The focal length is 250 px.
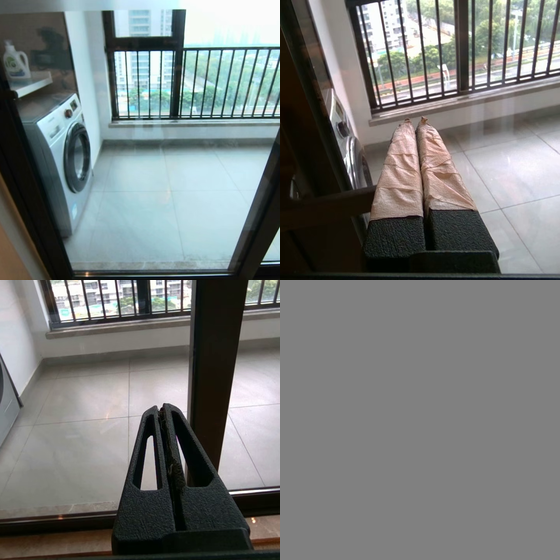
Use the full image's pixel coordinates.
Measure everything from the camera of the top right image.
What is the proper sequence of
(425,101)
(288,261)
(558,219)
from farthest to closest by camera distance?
(425,101)
(558,219)
(288,261)

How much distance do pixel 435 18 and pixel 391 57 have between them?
14.64 inches

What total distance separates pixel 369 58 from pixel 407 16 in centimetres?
35.8

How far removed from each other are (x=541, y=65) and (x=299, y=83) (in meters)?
2.237

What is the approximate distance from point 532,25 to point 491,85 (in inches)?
18.63

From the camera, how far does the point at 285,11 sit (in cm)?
16.2

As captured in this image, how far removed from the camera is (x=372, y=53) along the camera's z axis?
169.0cm

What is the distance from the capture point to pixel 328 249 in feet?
0.871

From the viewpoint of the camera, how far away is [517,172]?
176.5 cm

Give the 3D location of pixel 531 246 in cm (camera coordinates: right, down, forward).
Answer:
(56.1, 54.4, 135.2)

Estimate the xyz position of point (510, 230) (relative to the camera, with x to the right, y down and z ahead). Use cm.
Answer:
(48.2, 49.1, 142.2)

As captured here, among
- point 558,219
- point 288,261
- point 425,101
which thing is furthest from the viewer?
point 425,101

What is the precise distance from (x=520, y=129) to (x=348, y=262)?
2.009 metres

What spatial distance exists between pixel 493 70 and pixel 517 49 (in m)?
0.216

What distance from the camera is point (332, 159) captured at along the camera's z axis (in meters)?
0.214

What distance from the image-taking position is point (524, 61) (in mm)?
2025

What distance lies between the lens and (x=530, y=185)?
5.487 ft

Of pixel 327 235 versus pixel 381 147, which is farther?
pixel 381 147

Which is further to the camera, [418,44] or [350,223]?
[418,44]

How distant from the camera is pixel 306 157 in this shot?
20.1cm

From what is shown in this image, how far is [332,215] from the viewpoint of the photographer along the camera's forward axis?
180 mm

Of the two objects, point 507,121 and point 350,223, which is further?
point 507,121

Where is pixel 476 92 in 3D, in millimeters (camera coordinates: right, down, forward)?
(437, -376, 2059)
